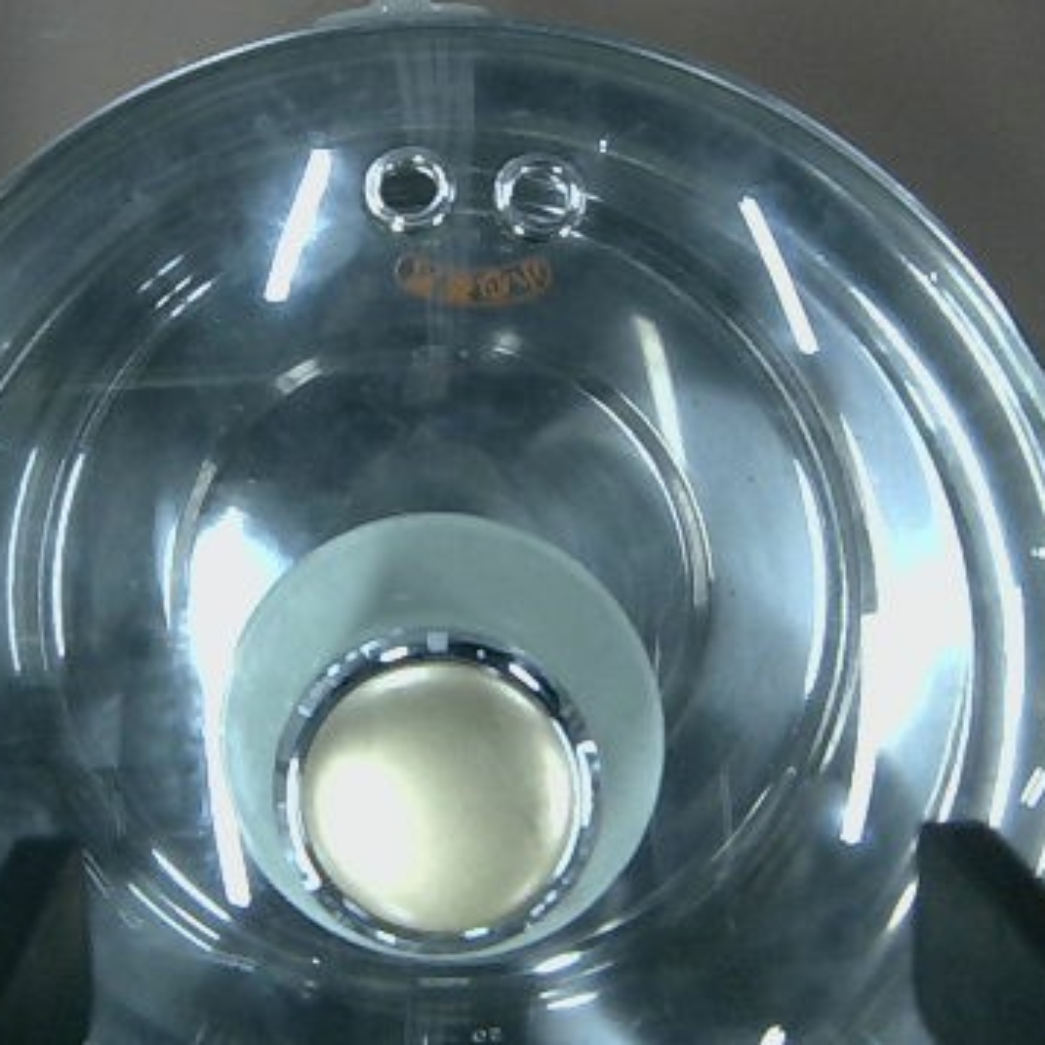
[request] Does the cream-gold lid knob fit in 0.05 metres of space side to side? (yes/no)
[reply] yes
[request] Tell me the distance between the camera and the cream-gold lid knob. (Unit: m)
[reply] 0.183
